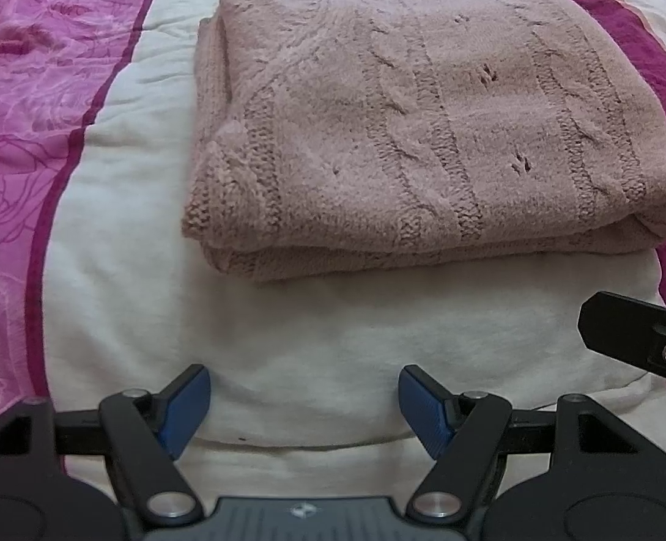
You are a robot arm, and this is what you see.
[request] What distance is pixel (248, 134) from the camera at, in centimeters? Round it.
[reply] 13cm
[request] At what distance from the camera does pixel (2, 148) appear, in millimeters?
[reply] 197mm
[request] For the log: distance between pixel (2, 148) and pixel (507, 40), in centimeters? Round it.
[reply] 27cm
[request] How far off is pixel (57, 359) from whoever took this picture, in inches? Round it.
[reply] 6in
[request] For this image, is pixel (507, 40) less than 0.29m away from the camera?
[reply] yes
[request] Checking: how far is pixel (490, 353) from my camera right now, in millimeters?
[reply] 175mm
